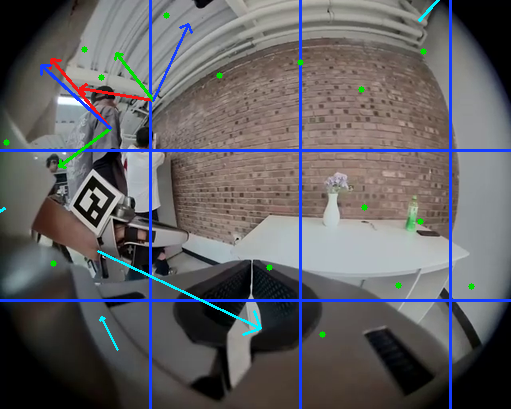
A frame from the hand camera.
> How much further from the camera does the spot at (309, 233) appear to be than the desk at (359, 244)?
About 7.6 in
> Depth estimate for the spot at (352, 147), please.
About 27.4 in
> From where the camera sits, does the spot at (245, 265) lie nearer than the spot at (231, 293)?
Nope
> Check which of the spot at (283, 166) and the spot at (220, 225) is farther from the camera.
The spot at (220, 225)
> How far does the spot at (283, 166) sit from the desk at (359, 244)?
About 29.2 in
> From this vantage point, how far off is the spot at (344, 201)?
About 30.8 in
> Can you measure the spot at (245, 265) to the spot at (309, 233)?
About 24.5 in
